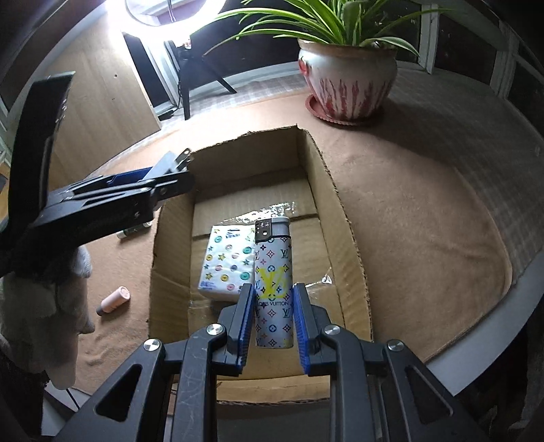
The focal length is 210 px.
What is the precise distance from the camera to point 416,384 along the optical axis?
4.6 cm

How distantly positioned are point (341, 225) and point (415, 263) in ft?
0.350

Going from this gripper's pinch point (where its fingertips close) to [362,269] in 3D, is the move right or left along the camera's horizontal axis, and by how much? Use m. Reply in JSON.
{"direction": "right", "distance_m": 0.060}

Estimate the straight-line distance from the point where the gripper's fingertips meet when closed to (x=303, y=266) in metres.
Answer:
0.081

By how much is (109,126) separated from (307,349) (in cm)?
62.6

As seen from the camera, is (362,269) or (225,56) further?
(225,56)

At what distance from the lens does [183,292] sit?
0.198 metres

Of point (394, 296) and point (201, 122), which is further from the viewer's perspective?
point (201, 122)

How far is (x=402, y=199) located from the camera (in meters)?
0.223

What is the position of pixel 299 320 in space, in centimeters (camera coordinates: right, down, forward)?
(1.2, 4.0, 8.9)

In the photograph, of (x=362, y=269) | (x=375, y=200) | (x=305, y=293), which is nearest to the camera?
(x=305, y=293)

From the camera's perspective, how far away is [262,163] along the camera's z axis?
0.839ft

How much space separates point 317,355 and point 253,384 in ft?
0.389

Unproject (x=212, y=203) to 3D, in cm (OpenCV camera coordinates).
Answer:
(-7.7, -3.8, 25.9)

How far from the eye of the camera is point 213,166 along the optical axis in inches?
9.88

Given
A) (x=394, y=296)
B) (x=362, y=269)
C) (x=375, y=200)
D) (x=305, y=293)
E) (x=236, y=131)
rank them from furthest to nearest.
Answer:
1. (x=236, y=131)
2. (x=375, y=200)
3. (x=394, y=296)
4. (x=362, y=269)
5. (x=305, y=293)

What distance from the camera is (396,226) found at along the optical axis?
208 mm

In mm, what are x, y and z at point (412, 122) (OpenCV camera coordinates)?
(263, -208, 291)

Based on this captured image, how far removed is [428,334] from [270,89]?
55.7cm

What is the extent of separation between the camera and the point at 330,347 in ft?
0.234

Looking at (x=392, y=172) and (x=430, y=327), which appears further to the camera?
(x=392, y=172)

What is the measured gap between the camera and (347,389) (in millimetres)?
46

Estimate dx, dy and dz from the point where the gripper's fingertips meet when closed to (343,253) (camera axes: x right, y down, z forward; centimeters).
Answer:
(5.6, -2.0, 3.5)

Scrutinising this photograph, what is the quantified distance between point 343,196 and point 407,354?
20.7 cm

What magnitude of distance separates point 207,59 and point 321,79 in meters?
0.406

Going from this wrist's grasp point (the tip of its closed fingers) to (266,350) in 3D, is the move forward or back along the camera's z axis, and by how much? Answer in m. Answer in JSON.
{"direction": "forward", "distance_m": 0.043}

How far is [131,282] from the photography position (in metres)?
0.235
